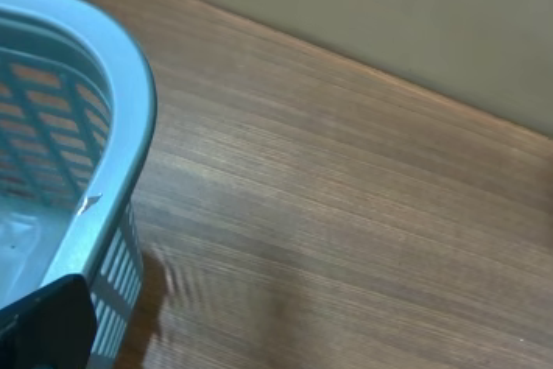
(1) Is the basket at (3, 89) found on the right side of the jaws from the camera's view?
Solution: no
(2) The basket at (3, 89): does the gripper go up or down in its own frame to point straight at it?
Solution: down
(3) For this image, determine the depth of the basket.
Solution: 301 mm
